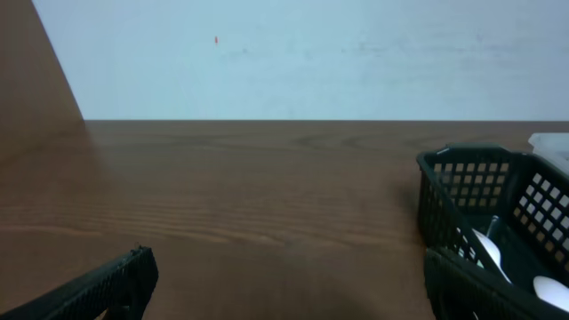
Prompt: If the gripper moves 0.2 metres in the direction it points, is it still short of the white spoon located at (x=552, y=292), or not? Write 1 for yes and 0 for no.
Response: 0

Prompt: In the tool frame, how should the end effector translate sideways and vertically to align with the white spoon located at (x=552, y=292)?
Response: Right 9.0 inches, then down 5.4 inches

